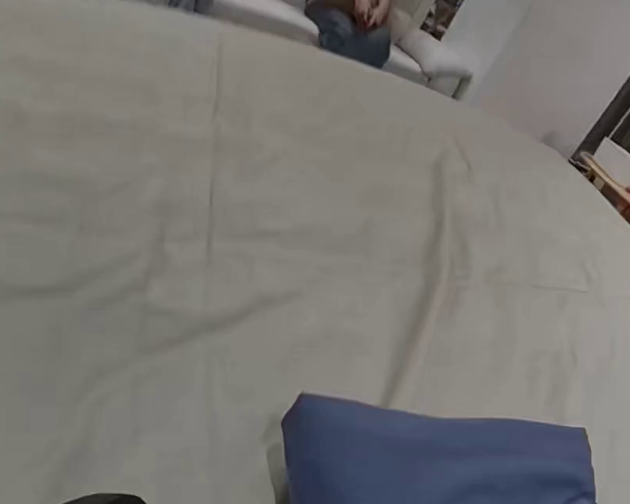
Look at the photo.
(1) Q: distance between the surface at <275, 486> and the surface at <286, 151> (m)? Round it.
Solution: Around 0.39 meters.
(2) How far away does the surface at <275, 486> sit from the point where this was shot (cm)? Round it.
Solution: Around 23 centimeters.
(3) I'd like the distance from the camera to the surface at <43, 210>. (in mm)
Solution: Around 319 millimeters.
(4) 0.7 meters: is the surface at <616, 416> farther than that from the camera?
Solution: No.
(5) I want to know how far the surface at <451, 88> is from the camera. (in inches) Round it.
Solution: Around 79 inches.
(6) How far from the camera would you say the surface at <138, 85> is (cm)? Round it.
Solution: Around 53 centimeters.
